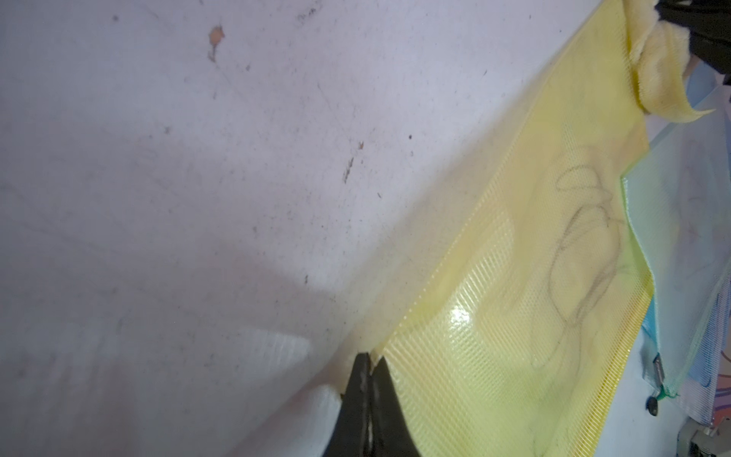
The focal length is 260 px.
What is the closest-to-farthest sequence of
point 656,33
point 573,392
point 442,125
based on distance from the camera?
point 442,125 → point 573,392 → point 656,33

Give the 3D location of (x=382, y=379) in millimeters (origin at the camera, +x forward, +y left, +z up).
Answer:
(79, -5, -45)

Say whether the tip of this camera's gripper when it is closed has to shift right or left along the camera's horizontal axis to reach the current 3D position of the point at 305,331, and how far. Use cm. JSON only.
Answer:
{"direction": "left", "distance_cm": 2.3}

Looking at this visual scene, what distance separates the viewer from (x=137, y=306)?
7.2cm

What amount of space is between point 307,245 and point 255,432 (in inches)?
2.48

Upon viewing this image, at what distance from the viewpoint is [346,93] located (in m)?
0.098

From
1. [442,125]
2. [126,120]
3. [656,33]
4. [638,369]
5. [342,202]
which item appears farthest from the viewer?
[638,369]

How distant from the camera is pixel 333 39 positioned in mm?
95

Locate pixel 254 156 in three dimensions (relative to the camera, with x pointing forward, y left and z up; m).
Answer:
(0.084, 0.037, 0.021)

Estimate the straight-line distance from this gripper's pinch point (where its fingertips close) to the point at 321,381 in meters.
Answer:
0.019

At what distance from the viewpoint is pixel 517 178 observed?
0.469 ft

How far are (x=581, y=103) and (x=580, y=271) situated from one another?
11.0 cm

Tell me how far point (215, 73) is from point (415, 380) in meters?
0.137

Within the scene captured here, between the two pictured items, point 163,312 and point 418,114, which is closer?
point 163,312

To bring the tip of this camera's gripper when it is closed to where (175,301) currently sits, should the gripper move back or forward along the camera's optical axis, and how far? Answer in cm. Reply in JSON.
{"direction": "back", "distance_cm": 2.0}

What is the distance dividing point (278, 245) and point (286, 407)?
0.056 metres

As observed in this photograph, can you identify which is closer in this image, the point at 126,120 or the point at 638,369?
the point at 126,120

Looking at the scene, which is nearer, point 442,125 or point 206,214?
point 206,214

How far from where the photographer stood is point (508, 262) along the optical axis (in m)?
0.137

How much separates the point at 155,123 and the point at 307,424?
0.353ft

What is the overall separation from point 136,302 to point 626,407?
384 millimetres

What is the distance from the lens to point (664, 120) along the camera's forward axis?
0.832 ft

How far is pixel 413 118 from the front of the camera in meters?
0.113

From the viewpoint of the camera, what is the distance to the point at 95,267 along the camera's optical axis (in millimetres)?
67

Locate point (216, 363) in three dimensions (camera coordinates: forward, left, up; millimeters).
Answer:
(82, 48, -42)

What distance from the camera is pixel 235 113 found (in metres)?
0.081

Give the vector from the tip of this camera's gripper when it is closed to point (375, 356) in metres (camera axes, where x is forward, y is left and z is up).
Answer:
(0.014, -0.004, -0.002)
